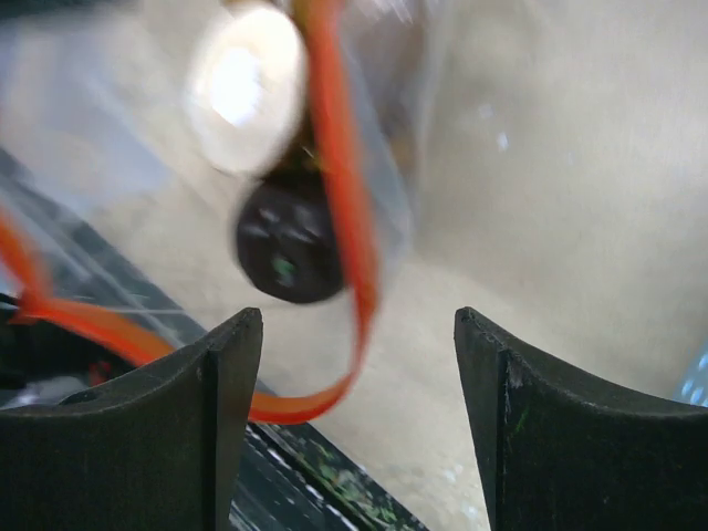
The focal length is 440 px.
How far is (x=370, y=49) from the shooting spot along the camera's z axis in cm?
27.9

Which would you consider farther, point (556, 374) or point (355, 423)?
point (355, 423)

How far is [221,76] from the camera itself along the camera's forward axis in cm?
18.7

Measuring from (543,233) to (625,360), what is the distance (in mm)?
81

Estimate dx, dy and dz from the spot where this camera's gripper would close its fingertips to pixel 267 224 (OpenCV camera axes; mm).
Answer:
(-39, -36, 34)

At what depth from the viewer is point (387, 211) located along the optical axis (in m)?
0.28

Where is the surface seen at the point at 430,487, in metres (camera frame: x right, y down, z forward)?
(0.045, 0.139, 0.278)

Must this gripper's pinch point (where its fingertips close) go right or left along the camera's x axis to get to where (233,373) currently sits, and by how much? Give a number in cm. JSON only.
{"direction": "left", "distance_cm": 3.3}

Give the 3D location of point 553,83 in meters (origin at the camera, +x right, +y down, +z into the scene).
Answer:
(0.110, -0.107, 0.246)

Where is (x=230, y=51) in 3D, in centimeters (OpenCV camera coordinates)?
(-5.6, -9.4, 18.4)

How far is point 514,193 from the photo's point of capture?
255 millimetres

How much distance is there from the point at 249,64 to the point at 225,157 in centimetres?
3.9

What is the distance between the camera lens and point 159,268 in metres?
0.37

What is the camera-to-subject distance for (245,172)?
0.592 ft

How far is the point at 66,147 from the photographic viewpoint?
416mm

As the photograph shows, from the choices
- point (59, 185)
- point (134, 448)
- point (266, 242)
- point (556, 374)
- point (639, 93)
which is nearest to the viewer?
point (134, 448)

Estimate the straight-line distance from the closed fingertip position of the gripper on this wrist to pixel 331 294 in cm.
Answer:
4.5

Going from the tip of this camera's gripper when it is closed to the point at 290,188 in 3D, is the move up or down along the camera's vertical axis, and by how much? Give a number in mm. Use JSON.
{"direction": "up", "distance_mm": 50}

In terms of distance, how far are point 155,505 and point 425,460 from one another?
0.23 m

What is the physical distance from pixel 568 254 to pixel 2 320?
1.293ft

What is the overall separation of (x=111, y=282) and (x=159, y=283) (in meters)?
0.06

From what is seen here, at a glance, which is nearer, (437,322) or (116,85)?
(437,322)

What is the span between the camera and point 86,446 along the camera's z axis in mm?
55

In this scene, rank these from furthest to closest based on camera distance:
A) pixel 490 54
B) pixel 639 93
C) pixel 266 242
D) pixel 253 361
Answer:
pixel 490 54 → pixel 639 93 → pixel 266 242 → pixel 253 361

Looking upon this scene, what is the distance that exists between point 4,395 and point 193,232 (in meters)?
0.18

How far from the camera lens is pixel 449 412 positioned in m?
0.27

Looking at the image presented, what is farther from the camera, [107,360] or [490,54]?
[107,360]
